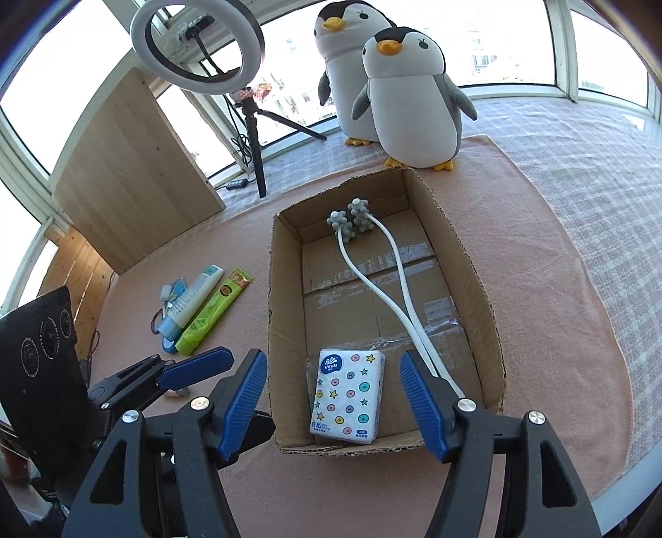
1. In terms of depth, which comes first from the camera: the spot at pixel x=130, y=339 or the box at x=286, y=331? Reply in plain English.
Of the two, the spot at pixel x=130, y=339 and the box at x=286, y=331, the one nearest the camera is the box at x=286, y=331.
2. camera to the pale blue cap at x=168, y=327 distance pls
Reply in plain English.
From where the picture was taken, the pale blue cap at x=168, y=327 is about 32.6 centimetres away.
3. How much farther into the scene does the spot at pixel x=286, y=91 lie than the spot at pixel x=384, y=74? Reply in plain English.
The spot at pixel x=286, y=91 is more remote from the camera than the spot at pixel x=384, y=74 by 21.0 centimetres.
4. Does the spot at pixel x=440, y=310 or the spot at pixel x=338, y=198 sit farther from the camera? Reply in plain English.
Of the spot at pixel x=440, y=310 and the spot at pixel x=338, y=198, the more distant from the viewpoint is the spot at pixel x=338, y=198.
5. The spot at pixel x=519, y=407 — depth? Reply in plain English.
The camera is separated from the spot at pixel x=519, y=407 by 15.5 centimetres.
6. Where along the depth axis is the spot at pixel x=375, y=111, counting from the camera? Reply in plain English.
Looking through the camera, the spot at pixel x=375, y=111 is about 28.3 centimetres away.
